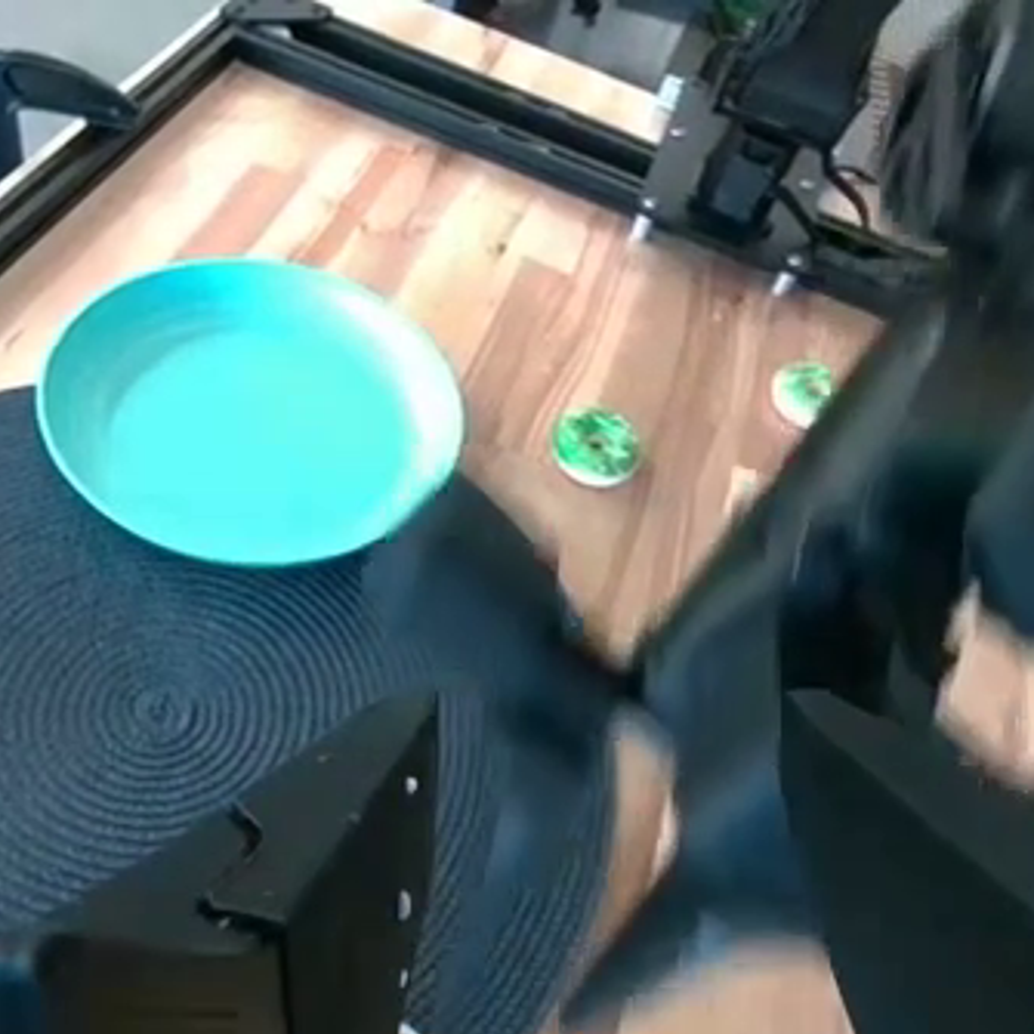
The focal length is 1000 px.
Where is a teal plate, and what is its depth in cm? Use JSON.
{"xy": [248, 390], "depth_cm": 52.9}
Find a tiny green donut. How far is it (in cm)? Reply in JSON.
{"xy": [600, 449], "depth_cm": 57.1}
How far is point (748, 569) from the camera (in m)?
0.23
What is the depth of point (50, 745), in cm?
39.5
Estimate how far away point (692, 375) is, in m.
0.64
